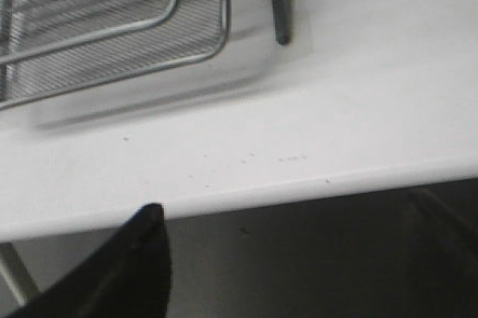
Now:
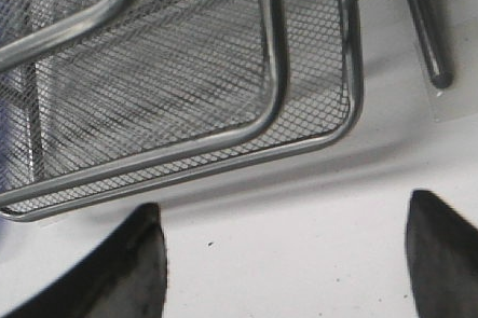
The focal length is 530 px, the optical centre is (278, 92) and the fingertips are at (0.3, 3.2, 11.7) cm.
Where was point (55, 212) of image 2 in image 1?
[18, 104]
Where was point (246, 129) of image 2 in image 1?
[155, 19]
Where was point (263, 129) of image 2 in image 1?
[166, 20]
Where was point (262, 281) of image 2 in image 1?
[157, 160]
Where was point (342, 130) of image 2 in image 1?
[215, 49]
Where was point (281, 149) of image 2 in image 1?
[178, 61]
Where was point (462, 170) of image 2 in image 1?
[286, 91]
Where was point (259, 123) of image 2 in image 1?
[163, 16]
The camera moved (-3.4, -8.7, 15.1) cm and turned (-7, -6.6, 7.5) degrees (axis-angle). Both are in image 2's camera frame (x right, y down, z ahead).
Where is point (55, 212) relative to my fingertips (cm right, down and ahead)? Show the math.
In image 1: (18, 104)
Lens distortion: small
With the camera's turn undone = (18, 104) rotated by (7, 6.6, -7.5) degrees = (89, 69)
Disparity in y = 69 − 212 = -143 px
Pixels from centre = 69 − 92 = -23 px
Depth = (focal length × move down − pixels from centre × move ahead) ÷ disparity = (530 × (-8.7) − (-23) × 15.1) ÷ (-143) = (-4611 − (-347.3)) ÷ (-143) = -4263.7 ÷ (-143) = 29.8 cm
Right of the camera = (x − centre x) × depth ÷ focal length = (55 − 278) × 29.8 ÷ 530 = -12.5 cm
Down from the camera = (y − centre y) × depth ÷ focal length = (212 − 92) × 29.8 ÷ 530 = 6.7 cm
Offset = (right, down, depth) − fingertips = (-12.5, 6.7, 29.8) − (0.3, 3.2, 11.7) = (-12.8, 3.5, 18.1) cm
Is that point where the fingertips would close? no
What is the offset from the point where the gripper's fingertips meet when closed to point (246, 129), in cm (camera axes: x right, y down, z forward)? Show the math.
In image 1: (155, 19)
Lens distortion: small
With the camera's turn undone = (155, 19) rotated by (7, 6.6, -7.5) degrees = (203, -33)
Disparity in y = -33 − 129 = -162 px
Pixels from centre = -33 − 92 = -125 px
Depth = (focal length × move down − pixels from centre × move ahead) ÷ disparity = (530 × (-8.7) − (-125) × 15.1) ÷ (-162) = (-4611 − (-1887.5)) ÷ (-162) = -2723.5 ÷ (-162) = 16.8 cm
Right of the camera = (x − centre x) × depth ÷ focal length = (246 − 278) × 16.8 ÷ 530 = -1.0 cm
Down from the camera = (y − centre y) × depth ÷ focal length = (129 − 92) × 16.8 ÷ 530 = 1.2 cm
Offset = (right, down, depth) − fingertips = (-1.0, 1.2, 16.8) − (0.3, 3.2, 11.7) = (-1.3, -2.0, 5.1) cm
Is that point where the fingertips would close? no
